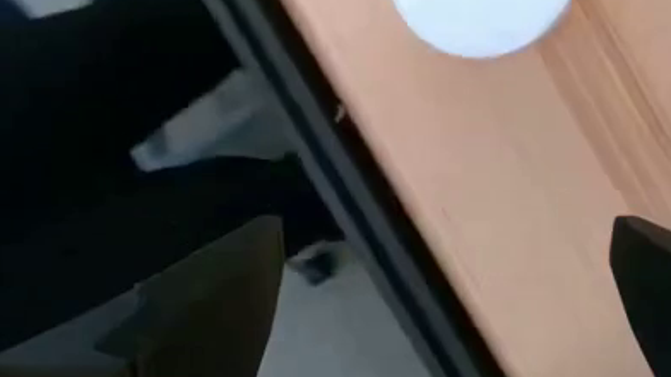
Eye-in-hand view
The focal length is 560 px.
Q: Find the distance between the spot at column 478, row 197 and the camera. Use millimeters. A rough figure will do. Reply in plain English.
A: The camera depth at the spot at column 478, row 197 is 203 mm.
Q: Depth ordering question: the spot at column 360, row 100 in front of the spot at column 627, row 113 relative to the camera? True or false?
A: False.
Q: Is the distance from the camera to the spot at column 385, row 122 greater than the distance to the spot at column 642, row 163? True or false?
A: True.
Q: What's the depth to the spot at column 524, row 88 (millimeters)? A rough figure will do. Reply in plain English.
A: The spot at column 524, row 88 is at a depth of 184 mm.
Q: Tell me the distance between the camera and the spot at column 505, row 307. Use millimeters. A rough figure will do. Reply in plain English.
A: The camera depth at the spot at column 505, row 307 is 211 mm.
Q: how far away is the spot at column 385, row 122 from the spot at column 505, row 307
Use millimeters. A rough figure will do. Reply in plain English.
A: As the crow flies, the spot at column 505, row 307 to the spot at column 385, row 122 is 84 mm.
